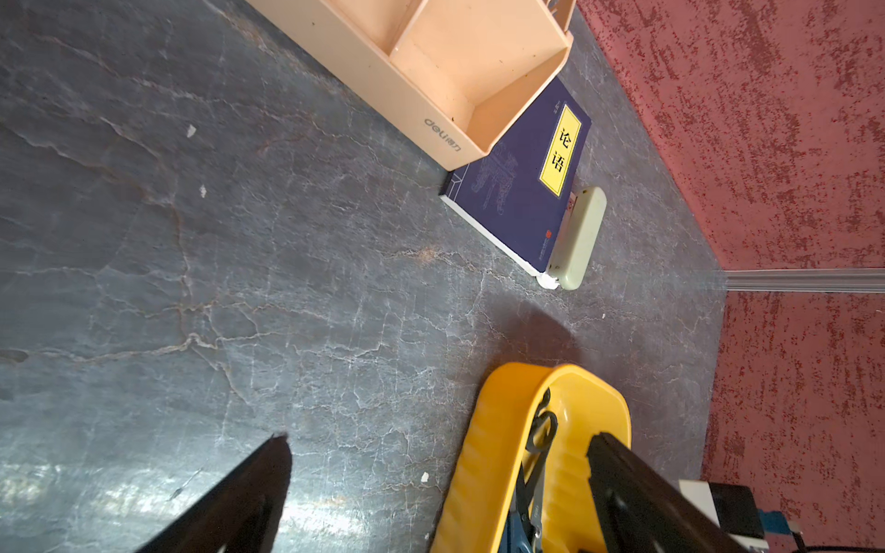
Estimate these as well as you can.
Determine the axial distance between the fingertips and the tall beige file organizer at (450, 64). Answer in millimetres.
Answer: 216 millimeters
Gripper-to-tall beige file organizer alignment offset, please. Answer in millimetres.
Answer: 8 millimeters right, 115 millimeters up
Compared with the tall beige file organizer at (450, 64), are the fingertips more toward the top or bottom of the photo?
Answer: bottom
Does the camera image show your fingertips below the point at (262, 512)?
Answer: no
